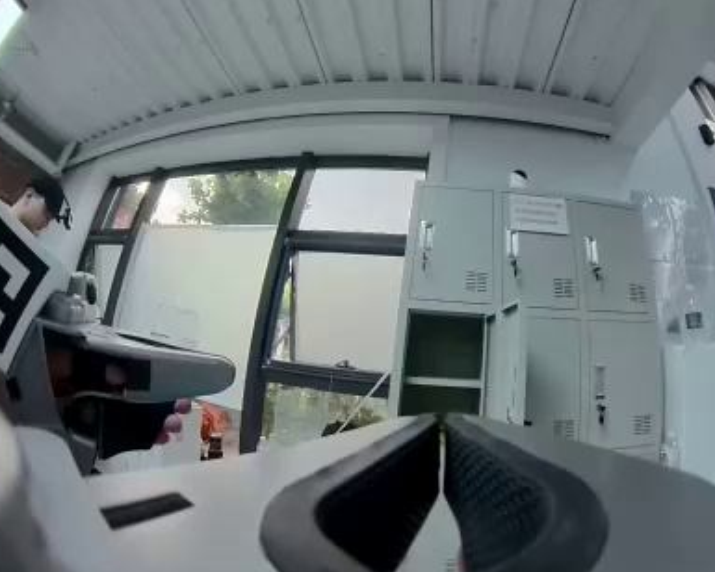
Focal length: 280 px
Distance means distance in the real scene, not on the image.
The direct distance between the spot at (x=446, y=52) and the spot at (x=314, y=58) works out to 83 cm.
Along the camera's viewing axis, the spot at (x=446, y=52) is 130 cm out.
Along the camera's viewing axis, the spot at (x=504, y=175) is 135 cm out.
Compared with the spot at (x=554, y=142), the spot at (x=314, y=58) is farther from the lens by 22 cm.
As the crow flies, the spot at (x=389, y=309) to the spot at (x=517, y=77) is 170 cm.
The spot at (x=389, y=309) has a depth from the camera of 171 cm.
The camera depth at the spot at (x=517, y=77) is 130 cm.
